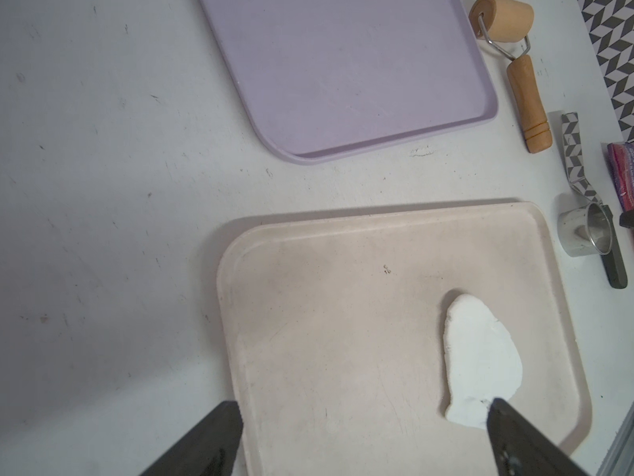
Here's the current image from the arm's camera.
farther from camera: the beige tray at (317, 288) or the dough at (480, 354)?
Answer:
The dough.
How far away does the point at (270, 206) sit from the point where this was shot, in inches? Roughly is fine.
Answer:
8in.
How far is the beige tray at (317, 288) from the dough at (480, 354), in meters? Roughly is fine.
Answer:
0.18m.
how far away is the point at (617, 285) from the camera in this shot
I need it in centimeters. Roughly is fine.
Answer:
36cm.
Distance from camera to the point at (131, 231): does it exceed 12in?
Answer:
No.
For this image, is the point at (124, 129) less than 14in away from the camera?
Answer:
Yes.
